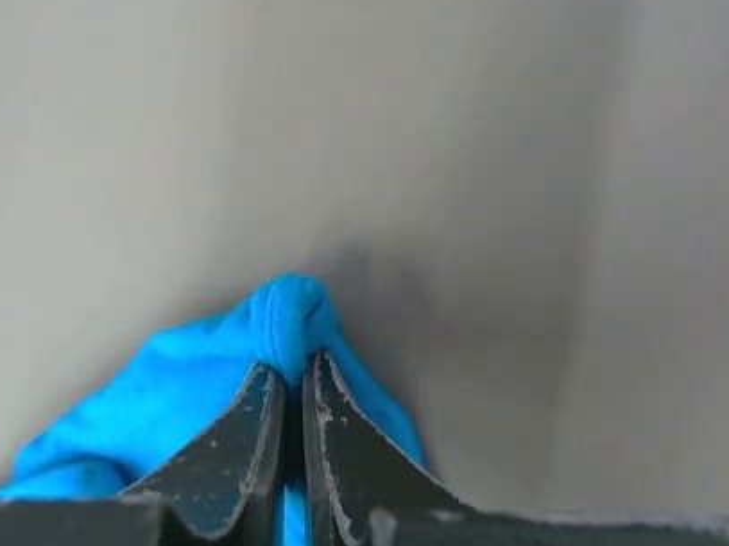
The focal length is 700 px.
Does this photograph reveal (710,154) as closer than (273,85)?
Yes

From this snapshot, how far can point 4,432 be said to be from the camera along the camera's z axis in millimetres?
185

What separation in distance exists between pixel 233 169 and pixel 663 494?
0.344 ft

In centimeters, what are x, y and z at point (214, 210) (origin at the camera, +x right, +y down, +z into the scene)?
(-3.3, -1.4, 15.2)

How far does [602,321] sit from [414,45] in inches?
2.42

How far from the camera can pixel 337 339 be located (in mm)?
141

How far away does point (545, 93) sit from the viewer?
0.414 ft

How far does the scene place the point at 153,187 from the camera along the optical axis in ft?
0.514

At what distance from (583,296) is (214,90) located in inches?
3.36

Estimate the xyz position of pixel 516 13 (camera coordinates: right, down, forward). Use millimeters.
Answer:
(27, -46, 126)

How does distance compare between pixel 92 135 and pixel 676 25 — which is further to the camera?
pixel 92 135

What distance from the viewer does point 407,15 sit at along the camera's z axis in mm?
132

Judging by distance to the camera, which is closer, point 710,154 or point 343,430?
point 343,430

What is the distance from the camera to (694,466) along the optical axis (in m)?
0.128

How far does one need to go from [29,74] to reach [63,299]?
56mm

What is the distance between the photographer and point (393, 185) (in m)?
0.138

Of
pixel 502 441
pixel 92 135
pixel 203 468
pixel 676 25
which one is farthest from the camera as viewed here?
pixel 92 135

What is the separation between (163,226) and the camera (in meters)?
0.157

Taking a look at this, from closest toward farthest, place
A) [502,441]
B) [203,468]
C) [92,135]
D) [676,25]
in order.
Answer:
1. [203,468]
2. [676,25]
3. [502,441]
4. [92,135]

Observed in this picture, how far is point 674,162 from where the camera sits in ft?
0.398

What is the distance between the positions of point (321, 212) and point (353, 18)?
3.8 cm

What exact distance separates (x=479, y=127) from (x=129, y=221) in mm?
82

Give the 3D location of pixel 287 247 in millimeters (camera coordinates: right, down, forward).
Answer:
(-16, -5, 148)
